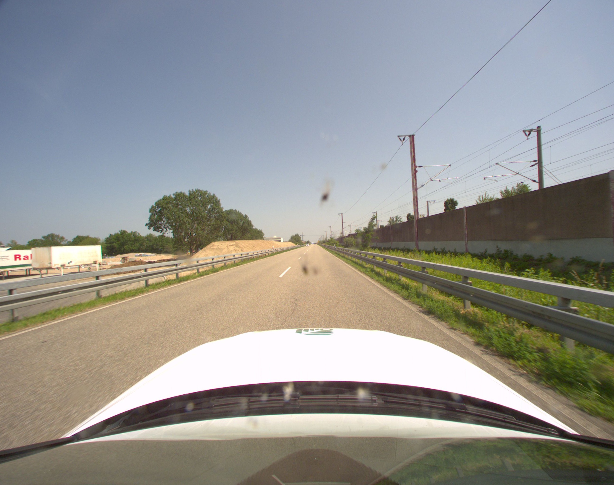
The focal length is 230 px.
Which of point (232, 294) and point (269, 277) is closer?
point (232, 294)

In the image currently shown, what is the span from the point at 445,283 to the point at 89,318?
8.03m

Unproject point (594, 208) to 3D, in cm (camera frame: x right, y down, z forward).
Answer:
(1016, -114, 823)

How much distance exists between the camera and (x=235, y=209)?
61943 millimetres

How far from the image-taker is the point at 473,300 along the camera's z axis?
4.39 meters

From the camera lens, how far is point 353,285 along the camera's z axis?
8.11 m

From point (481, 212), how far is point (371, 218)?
53.0 ft

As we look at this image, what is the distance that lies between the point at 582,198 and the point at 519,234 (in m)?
2.98

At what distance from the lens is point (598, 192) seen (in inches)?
319

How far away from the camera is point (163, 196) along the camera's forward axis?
3695 centimetres

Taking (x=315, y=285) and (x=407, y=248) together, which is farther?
(x=407, y=248)

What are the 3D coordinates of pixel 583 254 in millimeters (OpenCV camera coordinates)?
(10245, 482, 8650)

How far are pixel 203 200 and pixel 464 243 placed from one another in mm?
34970

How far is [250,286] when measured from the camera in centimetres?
832

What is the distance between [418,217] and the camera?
73.9 ft

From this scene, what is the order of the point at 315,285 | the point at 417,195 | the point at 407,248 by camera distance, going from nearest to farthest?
the point at 315,285 < the point at 417,195 < the point at 407,248

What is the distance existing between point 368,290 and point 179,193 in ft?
126

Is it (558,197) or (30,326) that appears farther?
(558,197)

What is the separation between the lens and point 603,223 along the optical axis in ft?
26.3

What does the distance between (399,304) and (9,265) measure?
5220 cm

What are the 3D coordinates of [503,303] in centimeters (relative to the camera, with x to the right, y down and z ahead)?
(311, 100, 372)

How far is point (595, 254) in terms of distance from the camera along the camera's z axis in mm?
8280

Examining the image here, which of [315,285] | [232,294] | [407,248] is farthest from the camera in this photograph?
[407,248]
